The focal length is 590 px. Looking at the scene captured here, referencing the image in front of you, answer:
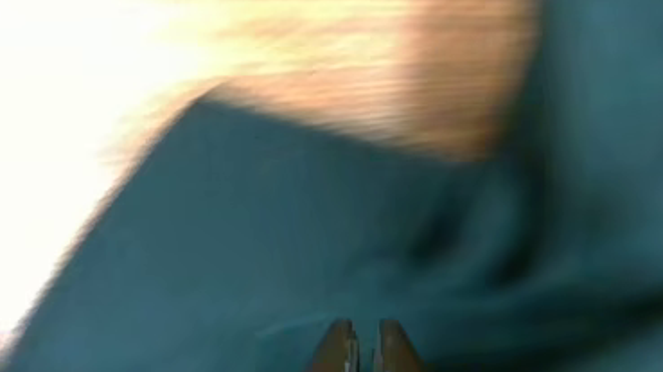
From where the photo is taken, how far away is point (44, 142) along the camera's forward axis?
148 mm

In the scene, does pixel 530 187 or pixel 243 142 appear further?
pixel 530 187

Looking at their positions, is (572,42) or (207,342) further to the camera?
(572,42)

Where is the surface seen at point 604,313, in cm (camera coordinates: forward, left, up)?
(19.4, -9.2, -4.3)

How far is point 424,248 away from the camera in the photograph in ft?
0.560

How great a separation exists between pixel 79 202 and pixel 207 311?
42 mm

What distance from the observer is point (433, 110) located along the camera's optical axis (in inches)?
6.95

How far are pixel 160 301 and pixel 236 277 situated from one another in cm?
1.9

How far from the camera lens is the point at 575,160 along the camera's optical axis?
0.187 meters

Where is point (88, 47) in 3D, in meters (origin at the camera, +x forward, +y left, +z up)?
(0.149, 0.061, 0.035)

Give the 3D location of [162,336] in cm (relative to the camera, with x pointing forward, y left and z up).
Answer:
(15.1, 4.2, -3.7)

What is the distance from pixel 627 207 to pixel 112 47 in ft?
0.555

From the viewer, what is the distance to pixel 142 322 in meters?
0.150

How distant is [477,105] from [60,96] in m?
0.118

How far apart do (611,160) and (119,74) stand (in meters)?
0.156

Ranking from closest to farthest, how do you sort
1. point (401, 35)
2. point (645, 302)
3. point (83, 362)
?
point (83, 362), point (401, 35), point (645, 302)

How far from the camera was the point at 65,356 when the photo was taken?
5.79 inches

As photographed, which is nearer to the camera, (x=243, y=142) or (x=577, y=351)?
(x=243, y=142)

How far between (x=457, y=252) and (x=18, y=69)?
0.127m

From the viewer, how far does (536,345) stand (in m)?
0.186

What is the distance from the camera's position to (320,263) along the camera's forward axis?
162 mm

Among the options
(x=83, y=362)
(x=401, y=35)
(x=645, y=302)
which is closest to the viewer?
(x=83, y=362)

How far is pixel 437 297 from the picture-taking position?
17.3 centimetres
